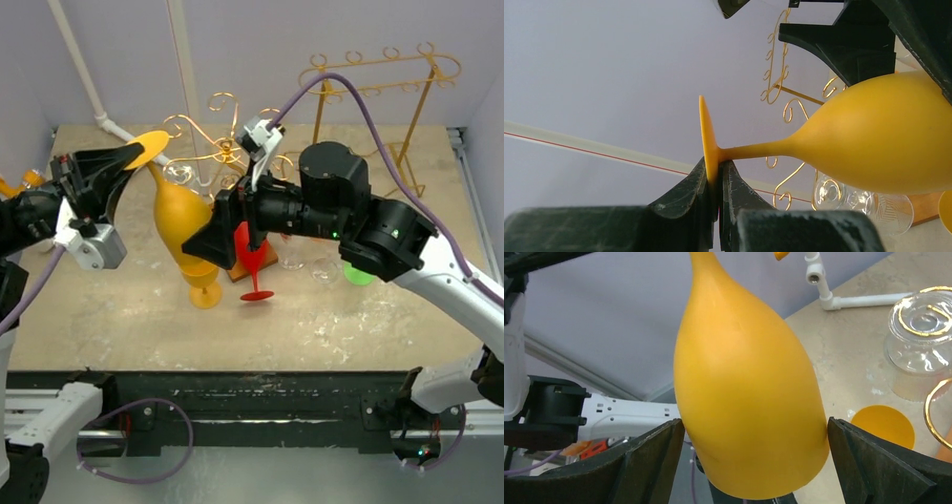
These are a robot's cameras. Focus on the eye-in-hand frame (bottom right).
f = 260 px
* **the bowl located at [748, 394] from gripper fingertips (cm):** 4.1
